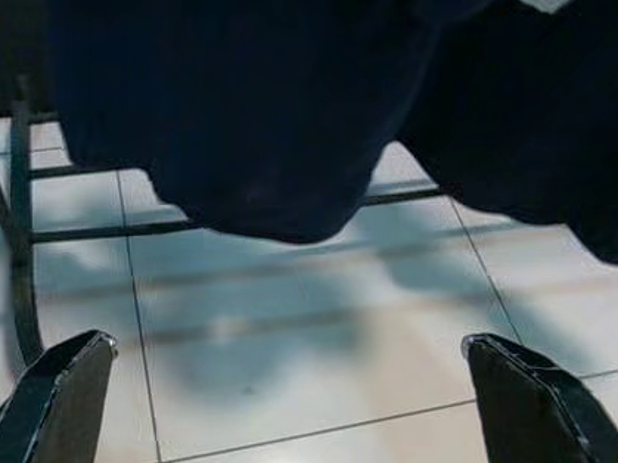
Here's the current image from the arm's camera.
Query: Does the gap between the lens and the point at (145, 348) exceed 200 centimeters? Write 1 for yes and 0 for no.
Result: 0
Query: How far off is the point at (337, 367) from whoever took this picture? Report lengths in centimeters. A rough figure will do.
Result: I'd say 85 centimeters.
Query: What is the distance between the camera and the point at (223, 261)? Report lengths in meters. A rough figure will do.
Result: Roughly 0.92 meters from the viewpoint.
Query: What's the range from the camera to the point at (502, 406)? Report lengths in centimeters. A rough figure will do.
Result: About 10 centimeters from the camera.
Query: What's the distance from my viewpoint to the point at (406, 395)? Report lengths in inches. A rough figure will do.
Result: Somewhere near 33 inches.
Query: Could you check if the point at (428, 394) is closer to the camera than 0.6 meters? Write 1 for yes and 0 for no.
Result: 0
